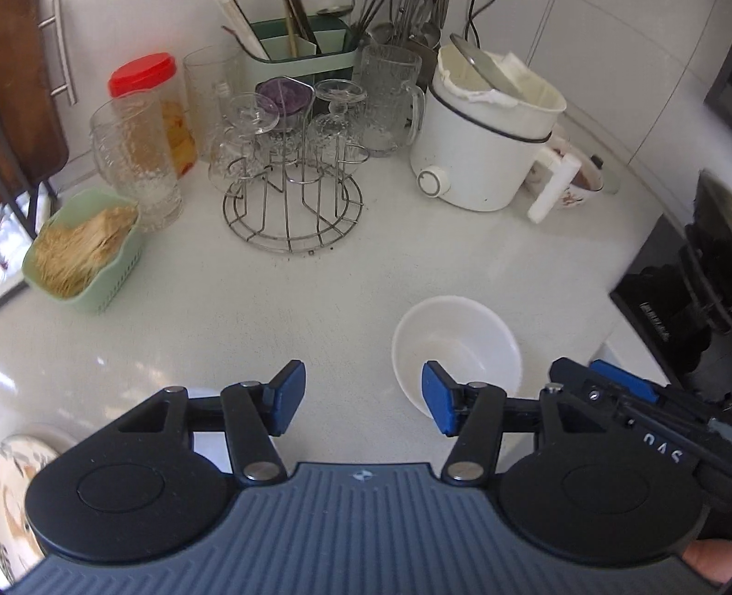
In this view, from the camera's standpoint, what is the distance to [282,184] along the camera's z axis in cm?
41.5

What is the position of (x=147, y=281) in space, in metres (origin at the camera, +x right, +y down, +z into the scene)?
(-0.236, -0.016, 0.320)

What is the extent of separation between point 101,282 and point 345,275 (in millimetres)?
251

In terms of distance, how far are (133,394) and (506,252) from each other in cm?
44.9

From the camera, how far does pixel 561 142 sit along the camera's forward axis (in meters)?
0.495

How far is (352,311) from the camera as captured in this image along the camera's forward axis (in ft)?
1.119

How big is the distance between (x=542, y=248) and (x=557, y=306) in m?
0.094

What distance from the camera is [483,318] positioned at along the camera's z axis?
1.016ft

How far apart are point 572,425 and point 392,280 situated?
0.293 m

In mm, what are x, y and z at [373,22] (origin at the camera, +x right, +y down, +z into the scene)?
(13, -450, 437)

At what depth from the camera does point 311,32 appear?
35.0 cm

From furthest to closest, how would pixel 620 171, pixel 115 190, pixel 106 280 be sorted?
pixel 620 171 → pixel 115 190 → pixel 106 280

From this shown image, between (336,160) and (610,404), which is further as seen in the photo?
(336,160)

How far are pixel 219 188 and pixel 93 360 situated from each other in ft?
0.865

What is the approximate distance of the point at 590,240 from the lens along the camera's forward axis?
469 millimetres

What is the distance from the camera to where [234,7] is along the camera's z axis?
0.260m

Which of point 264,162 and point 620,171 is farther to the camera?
point 620,171

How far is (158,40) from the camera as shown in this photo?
11.67 inches

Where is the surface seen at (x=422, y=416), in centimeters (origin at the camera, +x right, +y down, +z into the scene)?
(5.0, 10.7, 29.4)

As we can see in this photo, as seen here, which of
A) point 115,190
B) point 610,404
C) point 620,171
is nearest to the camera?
point 610,404

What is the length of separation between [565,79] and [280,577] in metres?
1.096

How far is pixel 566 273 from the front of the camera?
0.418 meters

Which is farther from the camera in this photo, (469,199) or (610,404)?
(469,199)
